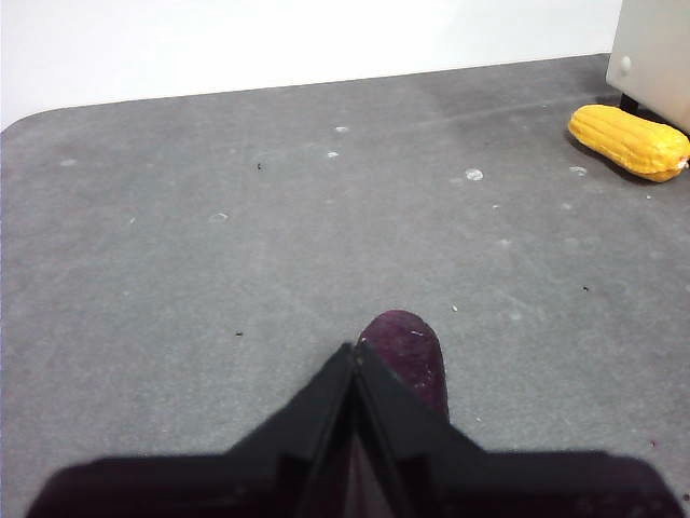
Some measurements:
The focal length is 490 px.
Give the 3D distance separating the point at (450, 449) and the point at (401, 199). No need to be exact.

approximately 35 centimetres

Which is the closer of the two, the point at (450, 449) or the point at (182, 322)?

the point at (450, 449)

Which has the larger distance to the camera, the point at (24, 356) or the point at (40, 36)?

the point at (40, 36)

